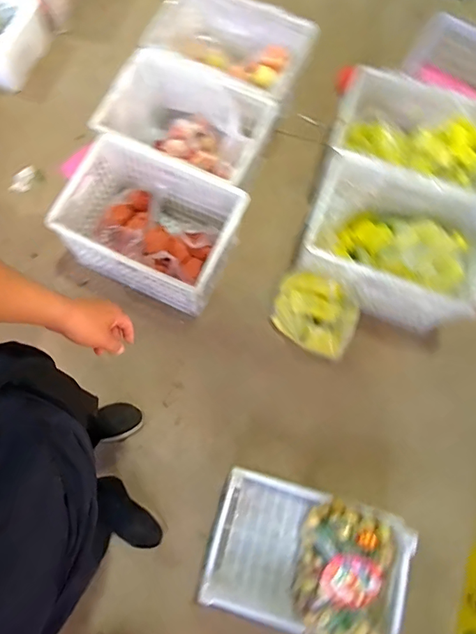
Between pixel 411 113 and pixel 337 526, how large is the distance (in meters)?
1.202

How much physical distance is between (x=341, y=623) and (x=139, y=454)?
66.9 cm

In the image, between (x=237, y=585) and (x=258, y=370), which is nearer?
(x=237, y=585)

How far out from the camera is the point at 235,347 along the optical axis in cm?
142.7

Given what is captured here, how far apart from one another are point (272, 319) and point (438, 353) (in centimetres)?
53.8

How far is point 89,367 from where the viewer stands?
1.316m

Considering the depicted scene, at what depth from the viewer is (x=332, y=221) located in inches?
52.88

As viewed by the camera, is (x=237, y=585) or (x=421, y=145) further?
(x=421, y=145)

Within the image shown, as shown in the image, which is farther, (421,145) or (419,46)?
(419,46)

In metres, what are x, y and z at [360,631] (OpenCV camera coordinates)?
(0.291, 0.752, 1.138)

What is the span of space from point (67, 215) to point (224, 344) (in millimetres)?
624

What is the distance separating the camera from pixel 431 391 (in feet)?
4.810

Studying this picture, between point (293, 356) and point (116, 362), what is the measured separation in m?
0.550

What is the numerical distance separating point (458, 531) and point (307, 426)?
49.4 centimetres

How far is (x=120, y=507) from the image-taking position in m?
1.251

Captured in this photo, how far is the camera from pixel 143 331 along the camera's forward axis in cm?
139.3

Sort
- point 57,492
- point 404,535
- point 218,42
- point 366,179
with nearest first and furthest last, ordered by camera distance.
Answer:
point 57,492 < point 404,535 < point 366,179 < point 218,42

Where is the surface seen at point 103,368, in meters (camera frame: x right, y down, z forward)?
(-0.411, 0.156, 1.334)

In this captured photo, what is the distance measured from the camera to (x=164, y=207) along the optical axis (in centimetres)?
144.1

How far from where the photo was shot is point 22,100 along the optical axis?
5.124 feet

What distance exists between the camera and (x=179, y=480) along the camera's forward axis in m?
1.355

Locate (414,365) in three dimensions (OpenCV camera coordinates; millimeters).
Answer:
(553, 151, 1469)

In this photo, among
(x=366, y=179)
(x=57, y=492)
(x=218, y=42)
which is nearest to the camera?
(x=57, y=492)
